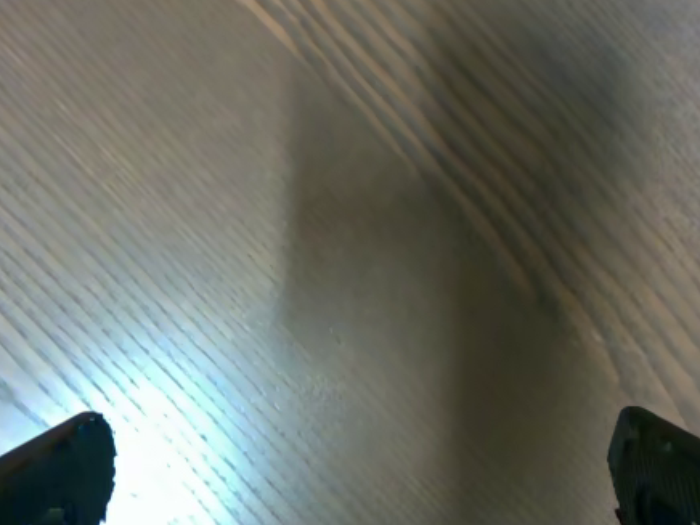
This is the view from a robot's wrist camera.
which of pixel (x=40, y=183) and pixel (x=670, y=87) does the camera see from farther away
Answer: pixel (x=670, y=87)
Need depth of pixel (x=447, y=464) from the camera. Give it in millimetres.
Answer: 241
what is distance of pixel (x=423, y=122) to the camera
Give it in millimetres.
Answer: 246
I want to know how far pixel (x=689, y=180) is from the camera. Give it in millimetres.
Answer: 264
What's the range from the camera to pixel (x=517, y=60) (millimetres)?
Answer: 254
camera to pixel (x=260, y=302) distance pls
Give it in millimetres.
Answer: 232
